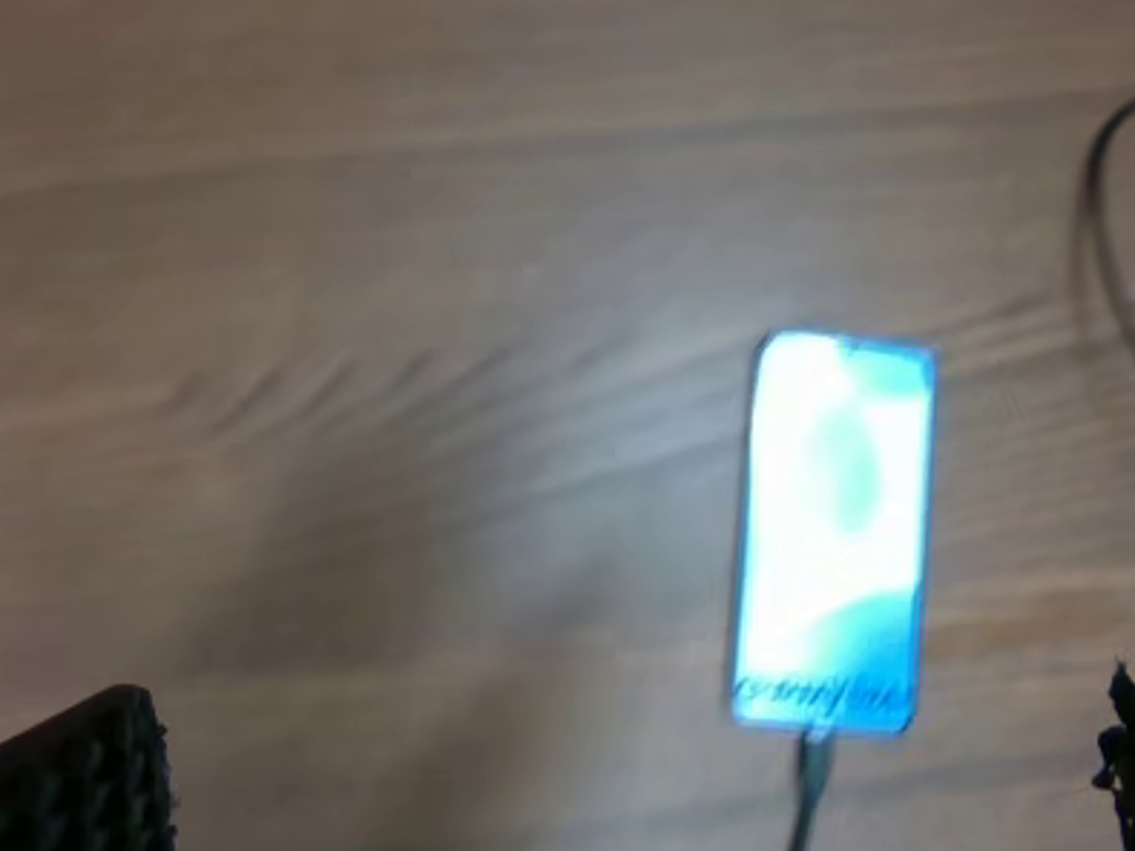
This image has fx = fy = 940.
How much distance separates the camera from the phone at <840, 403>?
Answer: It's 39.0 cm away.
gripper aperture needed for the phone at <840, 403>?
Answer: 7.7 cm or so.
